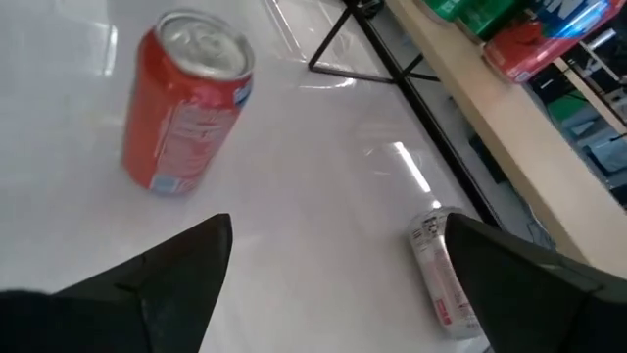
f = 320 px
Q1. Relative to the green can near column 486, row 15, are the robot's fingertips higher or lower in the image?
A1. Lower

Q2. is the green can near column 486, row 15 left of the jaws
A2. No

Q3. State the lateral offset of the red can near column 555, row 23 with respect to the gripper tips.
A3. Right 24.5 centimetres

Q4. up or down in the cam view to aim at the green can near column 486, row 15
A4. Up

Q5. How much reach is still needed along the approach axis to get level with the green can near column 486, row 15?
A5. Approx. 33.6 centimetres

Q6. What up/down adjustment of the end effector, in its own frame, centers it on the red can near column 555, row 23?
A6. Up 9.0 centimetres

